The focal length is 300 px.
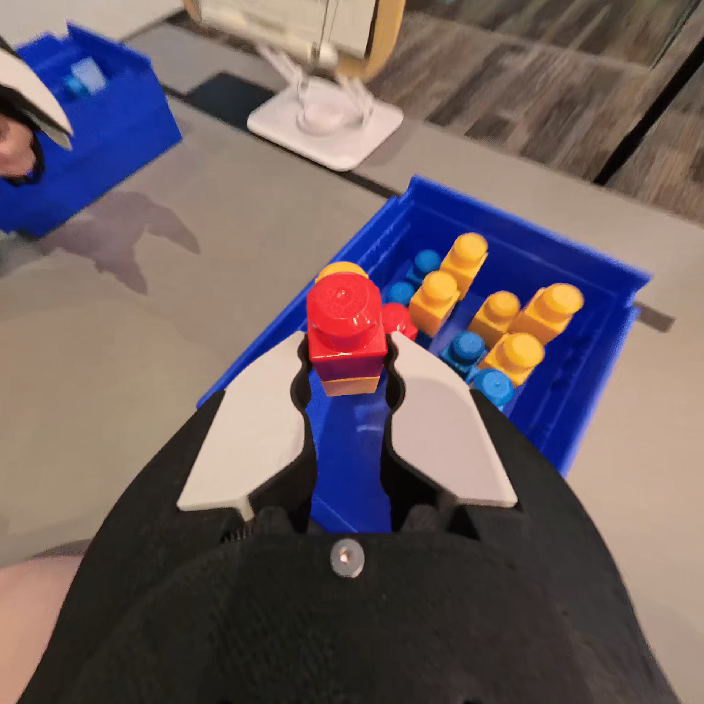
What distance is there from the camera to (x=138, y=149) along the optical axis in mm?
449

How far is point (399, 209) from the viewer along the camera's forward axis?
11.39 inches

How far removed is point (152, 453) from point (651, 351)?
1.701 feet

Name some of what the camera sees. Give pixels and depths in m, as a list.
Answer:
- blue bin (571, 410): 0.201 m
- red block (345, 331): 0.105 m
- yellow two-stud block (349, 384): 0.155 m

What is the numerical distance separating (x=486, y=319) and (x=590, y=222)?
0.795 ft

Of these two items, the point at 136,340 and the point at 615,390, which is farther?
the point at 136,340

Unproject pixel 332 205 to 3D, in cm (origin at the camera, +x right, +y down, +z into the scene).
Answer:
(-2.8, -20.5, 41.4)

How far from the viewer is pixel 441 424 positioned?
0.082 meters

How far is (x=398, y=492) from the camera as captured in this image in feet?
0.241

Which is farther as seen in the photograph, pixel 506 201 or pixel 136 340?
pixel 506 201

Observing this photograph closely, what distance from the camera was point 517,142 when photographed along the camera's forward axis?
5.017 feet

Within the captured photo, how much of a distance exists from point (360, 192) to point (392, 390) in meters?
0.401

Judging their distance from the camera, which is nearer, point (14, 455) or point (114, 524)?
point (114, 524)

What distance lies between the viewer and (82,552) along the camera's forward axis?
0.857ft

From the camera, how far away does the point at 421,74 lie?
184.5cm

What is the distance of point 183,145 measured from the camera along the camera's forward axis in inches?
19.10

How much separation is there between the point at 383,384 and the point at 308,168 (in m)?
0.358

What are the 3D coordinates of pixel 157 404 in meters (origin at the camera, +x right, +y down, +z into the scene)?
(-0.206, 0.055, 0.312)
